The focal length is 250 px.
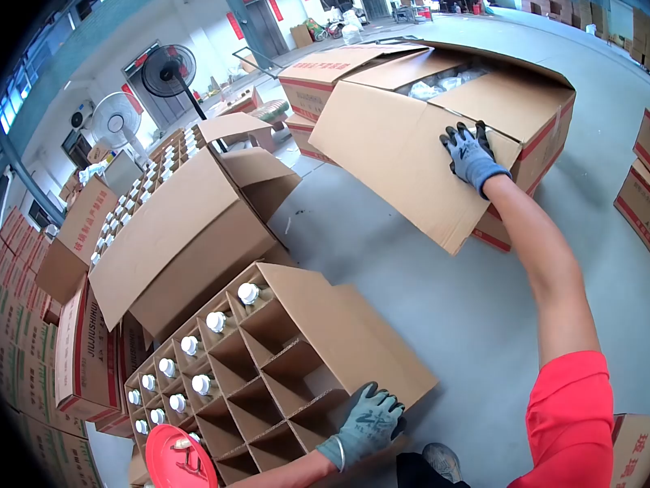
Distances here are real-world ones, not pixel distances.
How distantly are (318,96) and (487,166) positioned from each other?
0.870 metres

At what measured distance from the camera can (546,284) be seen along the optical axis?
17.3 cm

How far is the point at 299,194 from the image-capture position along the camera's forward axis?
4.563ft

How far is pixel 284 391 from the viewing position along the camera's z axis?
16.97 inches

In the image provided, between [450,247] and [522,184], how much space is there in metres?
0.244

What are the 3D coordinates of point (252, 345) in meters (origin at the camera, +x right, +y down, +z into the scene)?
(-0.159, 0.215, 0.487)

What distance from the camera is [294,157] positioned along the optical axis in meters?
1.635

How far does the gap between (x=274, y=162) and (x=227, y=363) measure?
30.62 inches

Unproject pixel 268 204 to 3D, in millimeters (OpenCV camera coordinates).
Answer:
(-225, -154, 961)

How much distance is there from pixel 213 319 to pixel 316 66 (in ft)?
3.738

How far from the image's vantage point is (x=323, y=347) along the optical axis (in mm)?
431

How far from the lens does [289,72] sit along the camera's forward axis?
110.0cm

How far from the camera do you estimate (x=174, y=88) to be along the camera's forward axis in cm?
138.4

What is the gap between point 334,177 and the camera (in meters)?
1.276

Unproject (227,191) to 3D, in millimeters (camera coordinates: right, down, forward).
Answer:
(-264, -137, 624)

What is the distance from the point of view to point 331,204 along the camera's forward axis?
1.168m
